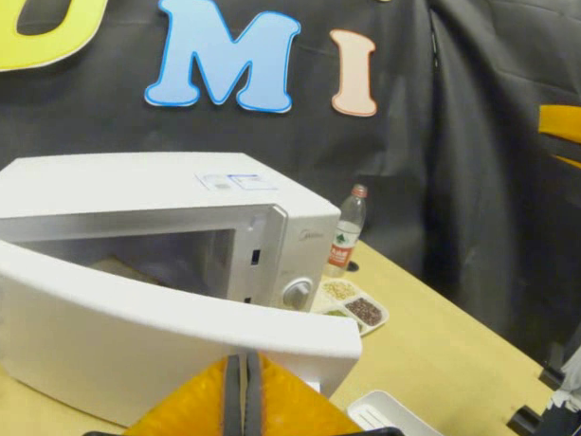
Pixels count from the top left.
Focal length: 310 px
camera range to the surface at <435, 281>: 43.2 inches
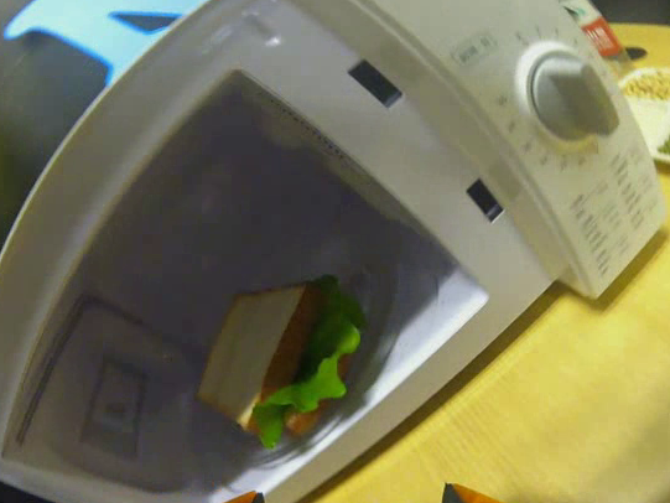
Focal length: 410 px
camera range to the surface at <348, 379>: 9.3 inches
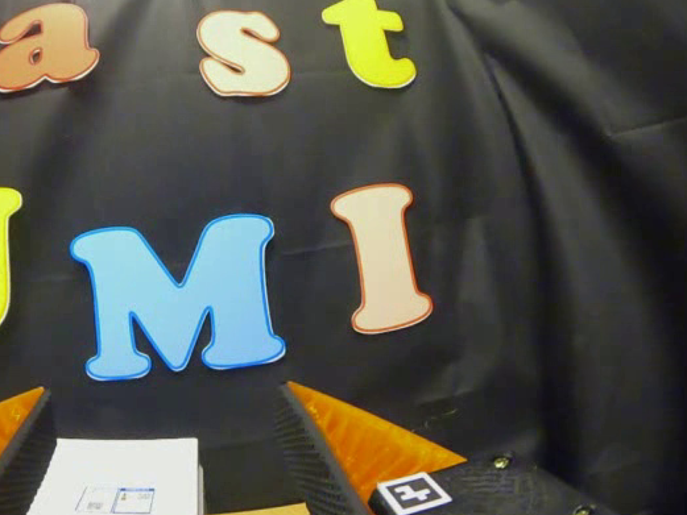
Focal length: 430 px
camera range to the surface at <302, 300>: 27.7 inches
